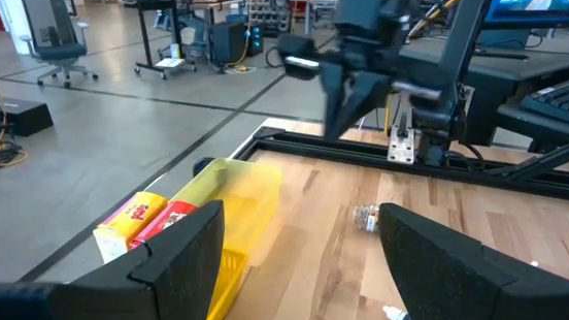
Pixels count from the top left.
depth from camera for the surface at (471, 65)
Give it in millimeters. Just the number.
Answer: 860
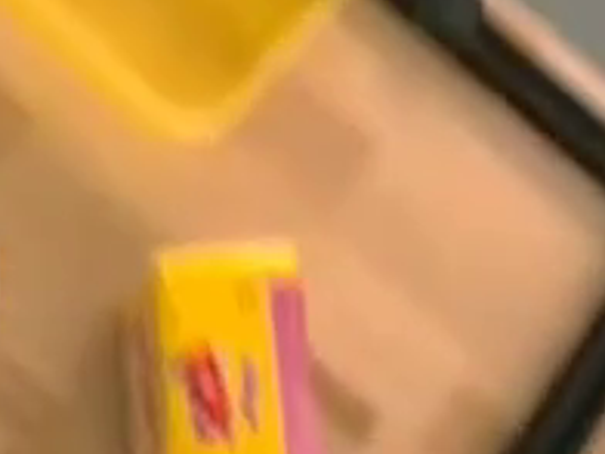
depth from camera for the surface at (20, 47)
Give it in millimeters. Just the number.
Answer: 394
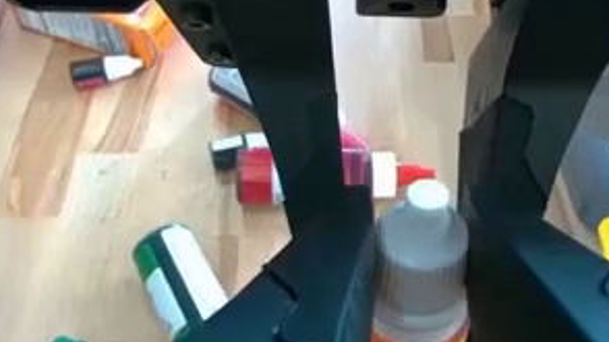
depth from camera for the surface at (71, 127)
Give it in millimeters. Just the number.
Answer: 471
